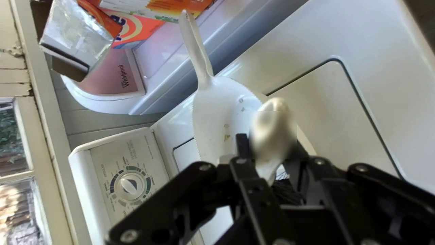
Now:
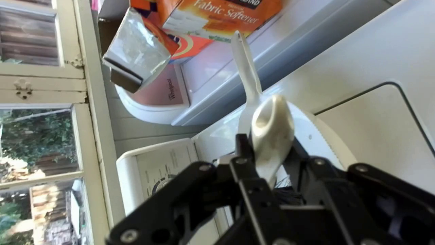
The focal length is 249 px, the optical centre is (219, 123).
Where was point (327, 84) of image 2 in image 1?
[277, 63]
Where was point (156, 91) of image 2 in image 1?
[107, 79]
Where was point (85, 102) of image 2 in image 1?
[29, 95]
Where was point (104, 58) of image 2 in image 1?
[41, 44]
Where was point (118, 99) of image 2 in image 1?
[65, 90]
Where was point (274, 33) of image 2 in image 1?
[223, 12]
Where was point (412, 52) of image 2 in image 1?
[352, 28]
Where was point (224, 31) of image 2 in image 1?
[170, 10]
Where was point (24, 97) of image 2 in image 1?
out of view
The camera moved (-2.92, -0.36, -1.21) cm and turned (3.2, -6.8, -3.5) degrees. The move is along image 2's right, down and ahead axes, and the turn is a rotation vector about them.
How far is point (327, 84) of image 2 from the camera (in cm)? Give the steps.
Match in image 1: (277, 63)
Lens distortion: small
Corrected for the turn = (277, 63) rotated by (-3.2, 6.8, 3.5) degrees = (312, 80)
Parallax in x = 312 - 327 = -15 px
Pixels from centre = 312 - 219 = 93 px
Depth = (focal length · move right - pixels from centre · move ahead) / parallax = (249 · (-2.92) - 93 · (-1.21)) / (-15) = (-727.08 - (-112.53)) / (-15) = -614.55 / (-15) = 41.0 cm
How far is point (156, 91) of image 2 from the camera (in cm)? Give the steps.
Match in image 1: (107, 79)
Lens distortion: small
Corrected for the turn = (107, 79) rotated by (-3.2, 6.8, 3.5) degrees = (144, 89)
Parallax in x = 144 - 156 = -12 px
Pixels from centre = 144 - 219 = -75 px
Depth = (focal length · move right - pixels from centre · move ahead) / parallax = (249 · (-2.92) - (-75) · (-1.21)) / (-12) = (-727.08 - 90.75) / (-12) = -817.83 / (-12) = 68.2 cm
